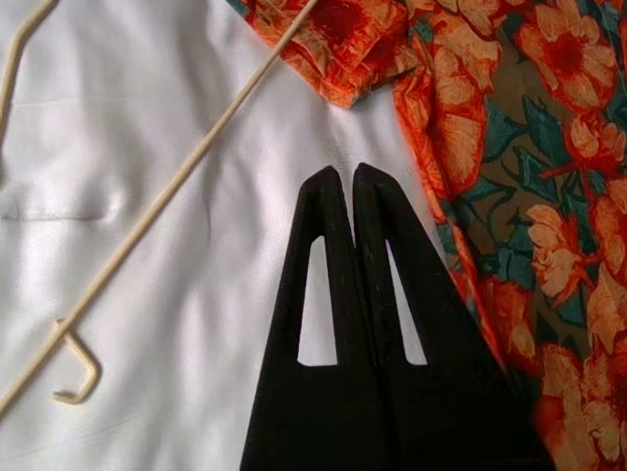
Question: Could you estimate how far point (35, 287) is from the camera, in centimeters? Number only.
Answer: 26.0

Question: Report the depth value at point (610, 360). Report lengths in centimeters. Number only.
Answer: 42.5

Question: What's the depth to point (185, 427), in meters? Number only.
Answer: 0.283

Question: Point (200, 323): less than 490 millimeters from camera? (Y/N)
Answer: Y.

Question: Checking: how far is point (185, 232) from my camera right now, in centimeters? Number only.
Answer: 29.8

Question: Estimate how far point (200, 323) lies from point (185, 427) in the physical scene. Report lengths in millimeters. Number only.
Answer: 50

